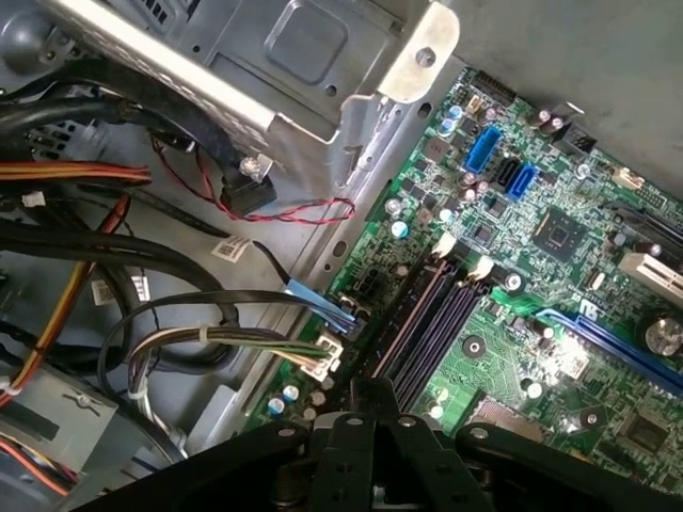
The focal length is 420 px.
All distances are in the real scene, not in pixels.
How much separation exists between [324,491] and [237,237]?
0.159 m

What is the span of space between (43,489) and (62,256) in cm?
13.9

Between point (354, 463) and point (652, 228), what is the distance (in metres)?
0.200

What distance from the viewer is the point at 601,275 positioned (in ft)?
0.704

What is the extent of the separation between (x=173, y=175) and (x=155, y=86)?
10.2cm

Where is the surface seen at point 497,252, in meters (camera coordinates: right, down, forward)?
(0.080, -0.004, 0.216)

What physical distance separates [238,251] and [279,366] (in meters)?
0.062

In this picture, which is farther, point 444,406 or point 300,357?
point 444,406

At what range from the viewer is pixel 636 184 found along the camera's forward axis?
0.696 ft

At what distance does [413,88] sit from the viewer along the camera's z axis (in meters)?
0.067

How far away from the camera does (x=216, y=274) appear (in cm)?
22.5

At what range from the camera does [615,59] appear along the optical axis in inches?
6.08

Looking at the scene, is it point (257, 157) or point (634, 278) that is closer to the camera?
point (257, 157)

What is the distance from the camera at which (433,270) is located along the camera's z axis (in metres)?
0.199

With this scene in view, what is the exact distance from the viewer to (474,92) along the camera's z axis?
0.211 meters

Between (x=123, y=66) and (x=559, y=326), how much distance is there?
0.731 feet

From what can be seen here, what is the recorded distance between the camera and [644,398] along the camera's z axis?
8.82 inches

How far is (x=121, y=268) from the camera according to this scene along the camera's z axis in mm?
189

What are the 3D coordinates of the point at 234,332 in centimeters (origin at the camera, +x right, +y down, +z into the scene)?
(-4.1, 2.7, 16.0)

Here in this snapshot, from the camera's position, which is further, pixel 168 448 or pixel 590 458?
pixel 590 458

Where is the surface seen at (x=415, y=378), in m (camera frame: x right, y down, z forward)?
(0.037, 0.059, 0.212)
